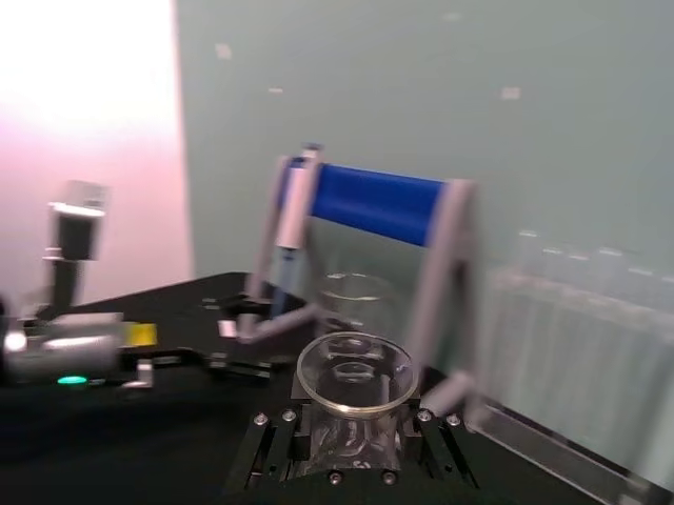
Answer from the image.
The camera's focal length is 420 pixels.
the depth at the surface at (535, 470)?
405 millimetres
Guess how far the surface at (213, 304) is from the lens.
423 millimetres
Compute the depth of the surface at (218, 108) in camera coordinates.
873 millimetres
